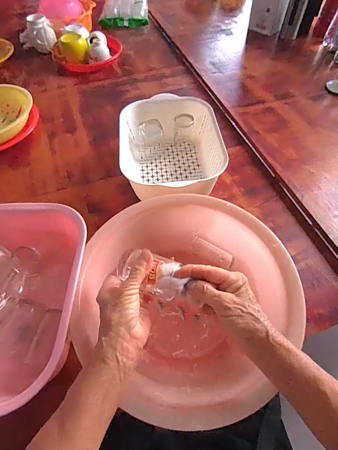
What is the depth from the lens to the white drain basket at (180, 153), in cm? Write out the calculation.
Edges: (118, 155), (228, 155)
Real span across the view ~ 25.9 cm
Span in pixels = 228 - 118 = 110 px
Focal length ~ 260 px
Depth = focal length * real span / span in pixels = 260 * 25.9 / 110 = 61.2 cm
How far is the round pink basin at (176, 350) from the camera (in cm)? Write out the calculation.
Edges: (70, 317), (306, 317)
Real span across the view ~ 39.0 cm
Span in pixels = 306 - 70 = 236 px
Depth = focal length * real span / span in pixels = 260 * 39.0 / 236 = 43.0 cm
